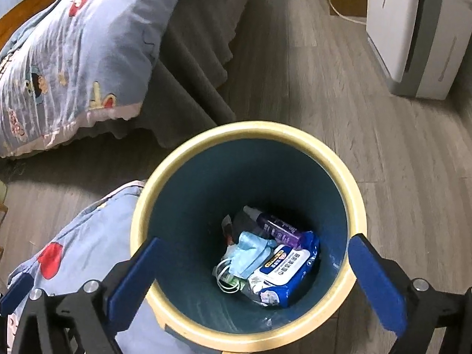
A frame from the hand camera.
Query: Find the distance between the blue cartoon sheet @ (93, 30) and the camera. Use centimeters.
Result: About 20.8 centimetres
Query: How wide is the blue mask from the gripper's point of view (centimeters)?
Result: About 5.2 centimetres
